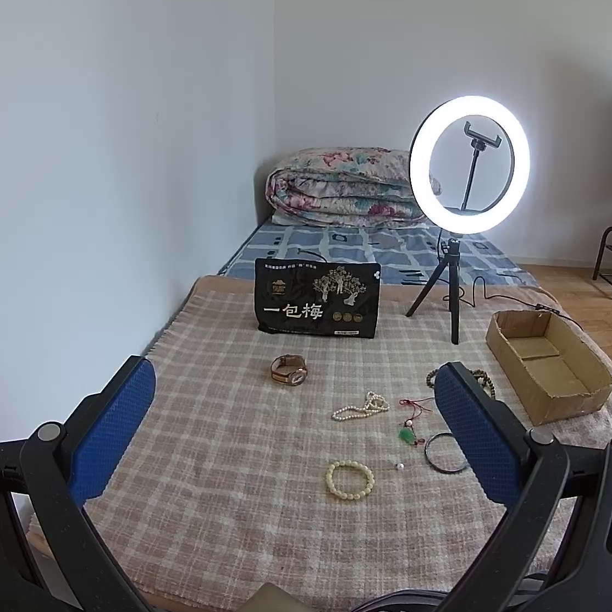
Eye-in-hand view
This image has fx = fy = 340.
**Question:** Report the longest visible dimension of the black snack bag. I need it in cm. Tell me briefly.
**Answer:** Around 23.7 centimeters long.

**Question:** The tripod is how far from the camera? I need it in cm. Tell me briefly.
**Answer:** 62.0 centimeters from the camera.

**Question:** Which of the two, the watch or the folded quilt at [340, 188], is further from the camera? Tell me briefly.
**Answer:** The folded quilt is deeper.

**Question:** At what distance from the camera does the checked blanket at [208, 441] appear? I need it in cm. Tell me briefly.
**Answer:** Maybe 40.6 centimeters.

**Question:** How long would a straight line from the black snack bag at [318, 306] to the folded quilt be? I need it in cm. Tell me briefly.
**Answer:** That's roughly 85.7 centimeters.

